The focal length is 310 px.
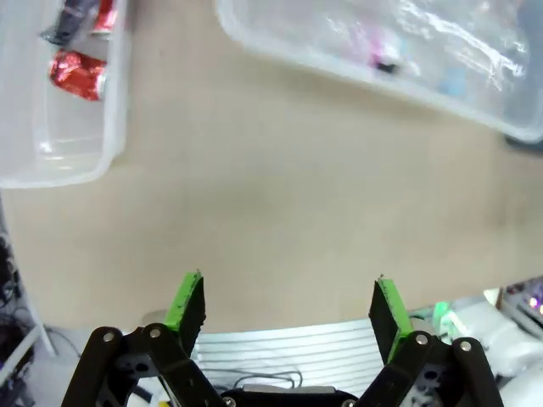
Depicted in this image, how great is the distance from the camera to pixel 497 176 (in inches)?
17.71

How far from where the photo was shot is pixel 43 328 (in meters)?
1.405

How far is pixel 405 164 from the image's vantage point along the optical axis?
16.88 inches

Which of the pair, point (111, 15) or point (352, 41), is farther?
point (352, 41)

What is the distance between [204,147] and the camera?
1.309 ft

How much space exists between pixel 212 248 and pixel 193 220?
0.164 ft

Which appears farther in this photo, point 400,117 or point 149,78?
point 400,117

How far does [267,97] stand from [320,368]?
648 millimetres

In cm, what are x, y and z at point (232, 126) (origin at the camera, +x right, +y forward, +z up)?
(-5.1, 39.5, 10.7)

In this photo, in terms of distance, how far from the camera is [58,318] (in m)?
0.451

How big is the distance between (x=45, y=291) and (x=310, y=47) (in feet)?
1.936

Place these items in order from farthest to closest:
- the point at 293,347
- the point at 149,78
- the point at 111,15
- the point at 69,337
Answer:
the point at 69,337 → the point at 293,347 → the point at 149,78 → the point at 111,15

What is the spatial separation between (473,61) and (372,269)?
15.42 inches

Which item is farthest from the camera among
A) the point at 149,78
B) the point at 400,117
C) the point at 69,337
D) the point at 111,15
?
the point at 69,337

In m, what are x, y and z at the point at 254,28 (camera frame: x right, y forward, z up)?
(-0.023, 0.362, 0.239)

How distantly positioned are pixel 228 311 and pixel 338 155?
0.291m

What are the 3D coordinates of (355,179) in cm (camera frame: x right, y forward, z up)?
(11.9, 42.8, 4.1)

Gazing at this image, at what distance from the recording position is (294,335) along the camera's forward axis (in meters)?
0.662

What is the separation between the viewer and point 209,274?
0.448m

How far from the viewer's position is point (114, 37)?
0.260 metres

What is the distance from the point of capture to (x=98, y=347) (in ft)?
0.292

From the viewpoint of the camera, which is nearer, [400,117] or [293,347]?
[400,117]

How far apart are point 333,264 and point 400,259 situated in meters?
0.117
